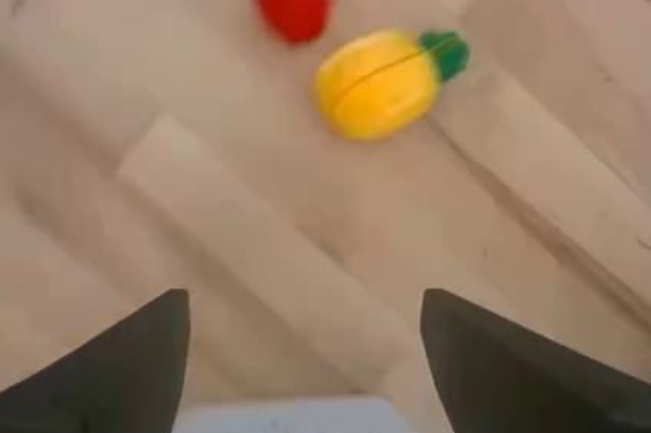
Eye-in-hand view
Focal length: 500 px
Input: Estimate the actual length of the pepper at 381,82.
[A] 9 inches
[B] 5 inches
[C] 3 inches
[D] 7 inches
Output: C
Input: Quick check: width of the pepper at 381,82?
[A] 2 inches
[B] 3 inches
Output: A
